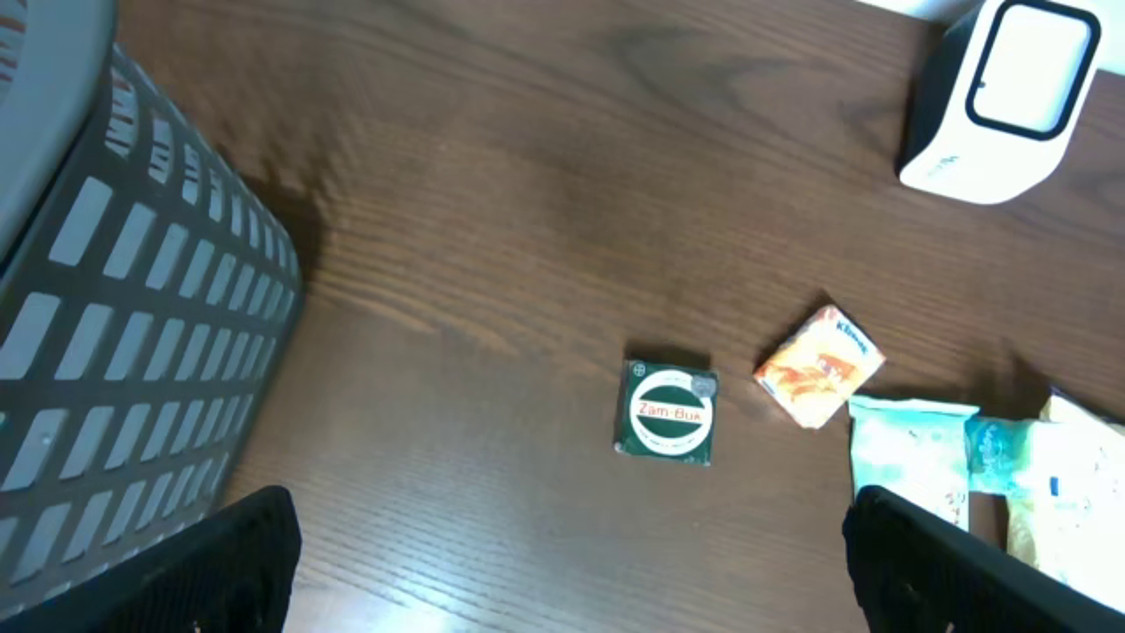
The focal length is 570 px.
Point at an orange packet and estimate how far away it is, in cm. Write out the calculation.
Position in the image: (827, 361)
Edges: (781, 405), (857, 329)
Span in pixels = √((857 − 781)² + (405 − 329)²) = 107 px
Real span ≈ 7.4 cm
Distance from the camera = focal length × real span / span in pixels = 570 × 7.4 / 107 = 39.4 cm
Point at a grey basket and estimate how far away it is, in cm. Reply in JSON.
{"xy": [150, 275], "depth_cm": 21.2}
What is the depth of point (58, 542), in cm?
21.6
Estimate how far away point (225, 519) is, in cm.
8.1
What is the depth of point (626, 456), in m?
0.402
